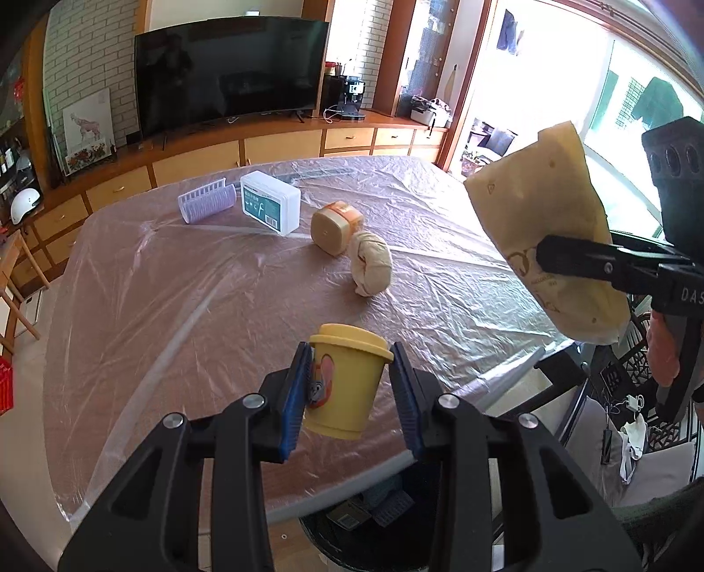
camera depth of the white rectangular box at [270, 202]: 27.5 cm
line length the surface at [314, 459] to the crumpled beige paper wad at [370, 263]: 15.8 cm
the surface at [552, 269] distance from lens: 10.5 cm
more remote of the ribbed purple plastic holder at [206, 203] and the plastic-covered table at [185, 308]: the ribbed purple plastic holder
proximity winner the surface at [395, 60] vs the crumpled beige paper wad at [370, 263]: the crumpled beige paper wad at [370, 263]
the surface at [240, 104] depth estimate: 134.1 cm
